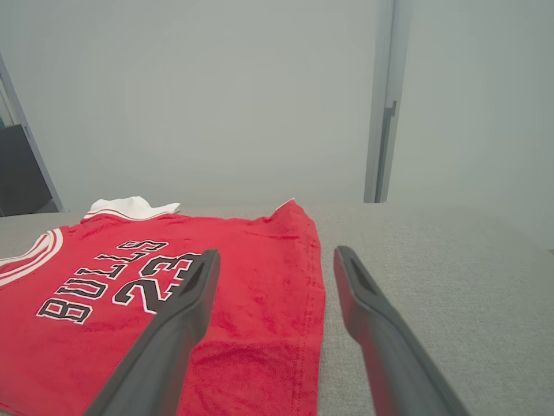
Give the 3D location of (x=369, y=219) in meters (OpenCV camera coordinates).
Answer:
(0.144, 0.018, 0.448)

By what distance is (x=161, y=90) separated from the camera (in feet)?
2.494

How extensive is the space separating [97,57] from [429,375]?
0.937m

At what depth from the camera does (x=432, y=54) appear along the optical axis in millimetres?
678

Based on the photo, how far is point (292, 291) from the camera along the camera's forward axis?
0.900 feet

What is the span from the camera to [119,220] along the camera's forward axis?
45.6 cm

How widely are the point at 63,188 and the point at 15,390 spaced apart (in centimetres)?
88.4

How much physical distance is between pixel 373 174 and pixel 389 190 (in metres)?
0.069

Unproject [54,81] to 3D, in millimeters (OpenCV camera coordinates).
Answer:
(-600, -340, 771)

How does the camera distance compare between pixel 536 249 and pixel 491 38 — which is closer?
pixel 536 249

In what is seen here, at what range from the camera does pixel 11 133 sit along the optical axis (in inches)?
60.14

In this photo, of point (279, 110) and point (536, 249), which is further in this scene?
point (279, 110)

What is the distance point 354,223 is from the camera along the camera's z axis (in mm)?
432

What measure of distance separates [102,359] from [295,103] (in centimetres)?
67.9

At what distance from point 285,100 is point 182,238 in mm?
499

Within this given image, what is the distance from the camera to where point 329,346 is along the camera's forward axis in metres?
0.231

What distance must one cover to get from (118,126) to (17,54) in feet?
1.006

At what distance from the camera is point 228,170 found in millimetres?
833

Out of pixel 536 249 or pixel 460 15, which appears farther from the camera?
pixel 460 15

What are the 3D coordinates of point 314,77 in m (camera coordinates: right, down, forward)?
(0.091, -0.314, 0.719)

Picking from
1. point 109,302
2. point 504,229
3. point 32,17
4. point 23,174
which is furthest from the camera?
point 23,174

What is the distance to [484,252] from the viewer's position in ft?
1.157

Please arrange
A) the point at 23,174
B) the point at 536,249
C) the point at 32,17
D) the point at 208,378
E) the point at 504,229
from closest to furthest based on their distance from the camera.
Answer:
the point at 208,378, the point at 536,249, the point at 504,229, the point at 32,17, the point at 23,174
